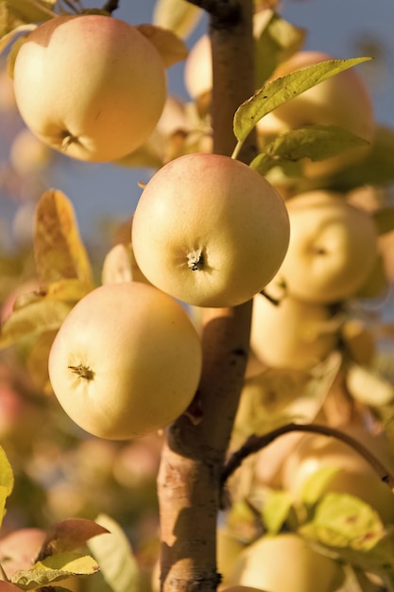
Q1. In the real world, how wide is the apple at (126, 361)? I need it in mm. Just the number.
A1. 66

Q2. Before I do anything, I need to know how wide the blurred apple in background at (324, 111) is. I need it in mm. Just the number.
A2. 69

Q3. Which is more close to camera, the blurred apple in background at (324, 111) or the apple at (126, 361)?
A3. apple

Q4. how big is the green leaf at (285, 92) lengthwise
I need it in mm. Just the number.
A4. 64

